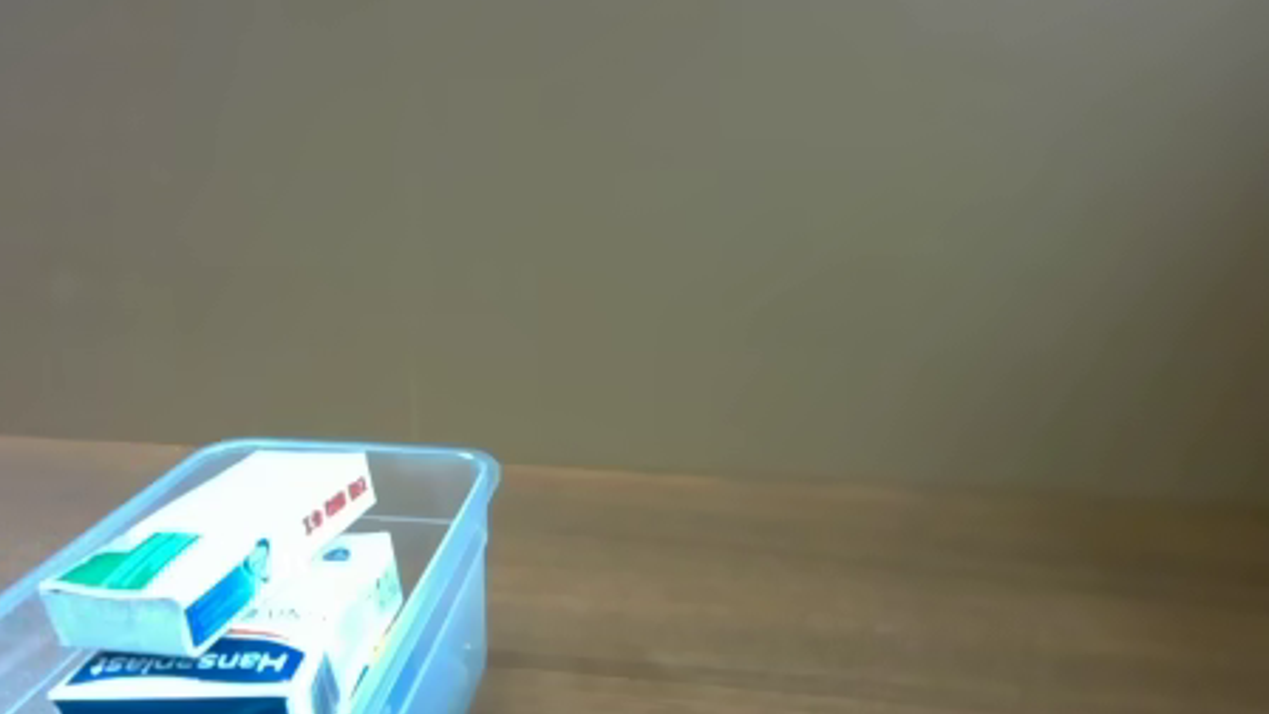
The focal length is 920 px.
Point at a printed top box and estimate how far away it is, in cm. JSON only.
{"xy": [148, 599], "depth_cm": 28.2}
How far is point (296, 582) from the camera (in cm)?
33.6
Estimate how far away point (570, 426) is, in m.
0.62
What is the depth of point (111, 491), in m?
0.58
